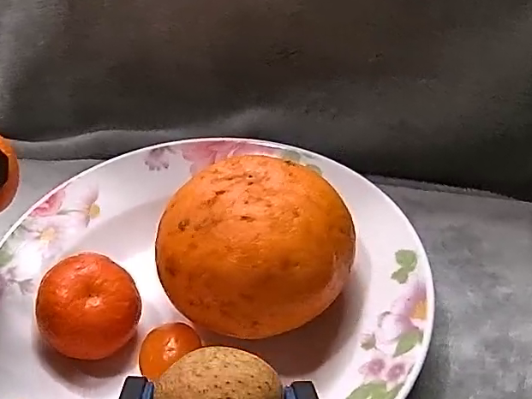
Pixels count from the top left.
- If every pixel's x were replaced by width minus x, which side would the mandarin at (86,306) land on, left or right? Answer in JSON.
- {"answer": "right"}
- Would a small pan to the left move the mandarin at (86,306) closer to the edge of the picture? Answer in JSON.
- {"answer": "no"}
